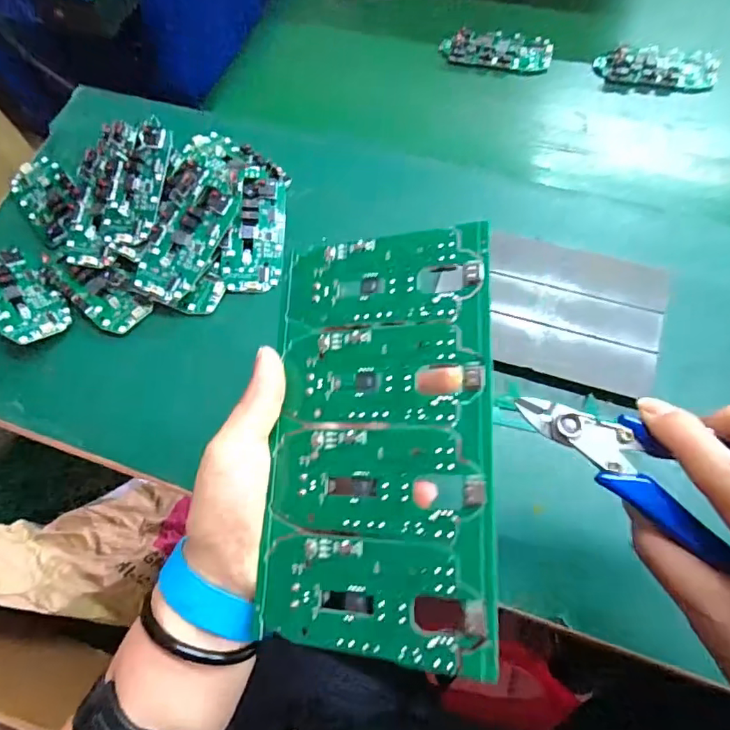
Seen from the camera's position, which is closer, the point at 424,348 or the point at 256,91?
the point at 424,348

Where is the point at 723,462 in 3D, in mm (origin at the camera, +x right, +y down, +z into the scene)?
(128, 35, 181)

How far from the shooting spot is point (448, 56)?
1.491 feet

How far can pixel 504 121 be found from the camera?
17.14 inches

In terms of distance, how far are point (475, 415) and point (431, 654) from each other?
0.096m

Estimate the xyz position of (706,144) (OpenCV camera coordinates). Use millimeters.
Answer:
(266, -172, 396)

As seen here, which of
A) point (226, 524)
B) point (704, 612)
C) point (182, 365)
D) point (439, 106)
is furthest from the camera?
point (439, 106)

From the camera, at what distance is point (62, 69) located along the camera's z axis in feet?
1.631

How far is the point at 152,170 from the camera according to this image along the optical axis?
0.368m

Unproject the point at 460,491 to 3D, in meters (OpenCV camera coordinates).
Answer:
(0.040, 0.052, 0.210)

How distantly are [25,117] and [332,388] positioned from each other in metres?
0.517

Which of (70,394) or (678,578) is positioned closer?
(678,578)

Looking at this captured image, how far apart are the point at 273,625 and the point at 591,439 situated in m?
0.162

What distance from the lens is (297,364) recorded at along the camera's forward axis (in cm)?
25.6

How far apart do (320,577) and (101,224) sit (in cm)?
30.3

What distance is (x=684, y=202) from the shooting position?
1.226 ft

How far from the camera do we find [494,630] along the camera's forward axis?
0.194m

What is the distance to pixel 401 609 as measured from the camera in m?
0.208

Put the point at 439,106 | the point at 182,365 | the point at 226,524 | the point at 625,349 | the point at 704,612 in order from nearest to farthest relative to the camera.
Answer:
the point at 704,612
the point at 226,524
the point at 625,349
the point at 182,365
the point at 439,106

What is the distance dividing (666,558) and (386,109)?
15.54 inches

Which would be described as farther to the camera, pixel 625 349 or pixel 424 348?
pixel 625 349

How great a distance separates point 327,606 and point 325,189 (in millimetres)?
312

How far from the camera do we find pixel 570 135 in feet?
1.383
